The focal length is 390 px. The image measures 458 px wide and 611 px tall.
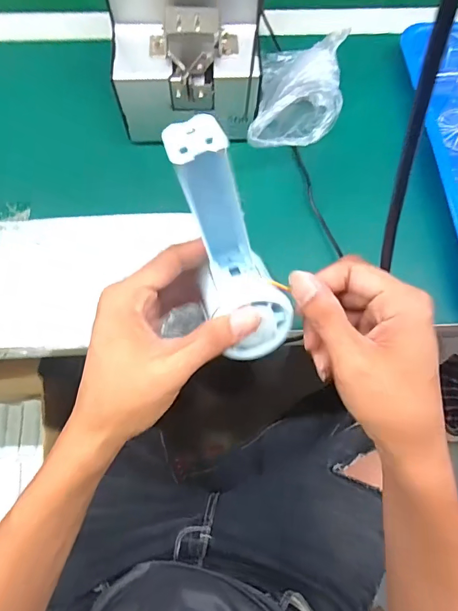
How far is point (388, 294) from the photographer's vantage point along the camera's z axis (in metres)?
0.233

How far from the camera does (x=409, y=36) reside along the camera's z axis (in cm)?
41.4

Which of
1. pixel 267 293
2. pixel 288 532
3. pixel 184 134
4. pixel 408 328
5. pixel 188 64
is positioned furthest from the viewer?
pixel 288 532

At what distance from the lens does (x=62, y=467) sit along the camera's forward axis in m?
0.241

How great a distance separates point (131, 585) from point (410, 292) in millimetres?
389

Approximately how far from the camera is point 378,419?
23.3 cm

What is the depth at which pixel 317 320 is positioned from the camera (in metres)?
0.246

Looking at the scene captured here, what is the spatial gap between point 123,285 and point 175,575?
12.63 inches

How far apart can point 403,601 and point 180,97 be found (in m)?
0.436

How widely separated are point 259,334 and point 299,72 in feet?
0.837

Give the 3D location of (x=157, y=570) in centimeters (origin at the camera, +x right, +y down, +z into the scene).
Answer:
(-7.3, 27.1, 40.3)

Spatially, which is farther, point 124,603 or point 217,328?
point 124,603

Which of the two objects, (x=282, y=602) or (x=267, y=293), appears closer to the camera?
(x=267, y=293)

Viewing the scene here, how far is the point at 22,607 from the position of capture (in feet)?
0.866

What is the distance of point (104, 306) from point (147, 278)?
3.1cm

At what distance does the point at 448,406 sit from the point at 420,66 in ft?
2.723

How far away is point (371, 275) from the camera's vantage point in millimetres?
243

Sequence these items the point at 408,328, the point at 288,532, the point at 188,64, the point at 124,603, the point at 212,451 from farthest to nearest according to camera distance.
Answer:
the point at 212,451, the point at 288,532, the point at 124,603, the point at 188,64, the point at 408,328

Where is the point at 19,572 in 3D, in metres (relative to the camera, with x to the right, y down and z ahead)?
(-0.135, 0.172, 0.255)

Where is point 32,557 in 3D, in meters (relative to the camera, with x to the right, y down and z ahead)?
(-0.127, 0.163, 0.256)

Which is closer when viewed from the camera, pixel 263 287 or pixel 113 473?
pixel 263 287

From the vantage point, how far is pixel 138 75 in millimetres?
322

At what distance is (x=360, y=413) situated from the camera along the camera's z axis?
0.237 metres
